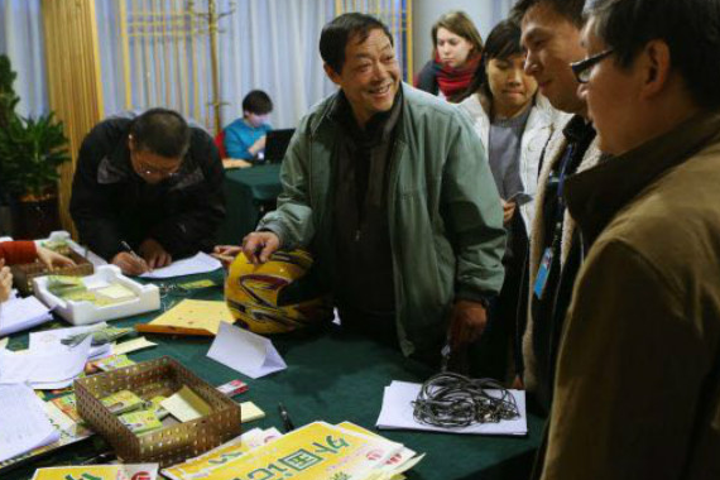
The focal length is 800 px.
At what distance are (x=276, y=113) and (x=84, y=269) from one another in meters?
5.01

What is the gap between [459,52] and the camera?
4212 millimetres

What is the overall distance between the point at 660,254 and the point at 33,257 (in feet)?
8.87

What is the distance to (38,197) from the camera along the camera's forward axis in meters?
6.07

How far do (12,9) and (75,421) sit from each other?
5489mm

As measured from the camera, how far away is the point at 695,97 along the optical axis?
1.01 metres

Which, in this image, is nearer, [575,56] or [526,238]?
[575,56]

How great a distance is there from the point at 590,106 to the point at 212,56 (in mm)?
6467

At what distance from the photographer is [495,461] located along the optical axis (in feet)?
5.35

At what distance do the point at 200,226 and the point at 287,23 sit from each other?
481 centimetres

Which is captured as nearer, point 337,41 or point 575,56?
point 575,56

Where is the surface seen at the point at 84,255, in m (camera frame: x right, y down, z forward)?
(-1.10, 0.06, 3.12)

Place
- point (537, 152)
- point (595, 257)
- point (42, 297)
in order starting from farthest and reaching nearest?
point (537, 152), point (42, 297), point (595, 257)

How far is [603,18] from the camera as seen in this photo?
1040 mm

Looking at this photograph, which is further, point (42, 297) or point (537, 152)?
point (537, 152)

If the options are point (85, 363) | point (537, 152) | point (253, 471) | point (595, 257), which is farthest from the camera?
point (537, 152)

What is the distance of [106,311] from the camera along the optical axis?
2522mm

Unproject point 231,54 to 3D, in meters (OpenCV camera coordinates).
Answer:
(-1.19, -1.71, 7.42)

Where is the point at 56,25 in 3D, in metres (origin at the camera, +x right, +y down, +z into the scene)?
(-2.18, -1.54, 5.70)

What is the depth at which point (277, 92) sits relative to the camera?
7.69m

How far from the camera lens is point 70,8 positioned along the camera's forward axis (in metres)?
5.08

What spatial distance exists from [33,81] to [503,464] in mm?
6013

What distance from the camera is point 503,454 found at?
166 centimetres
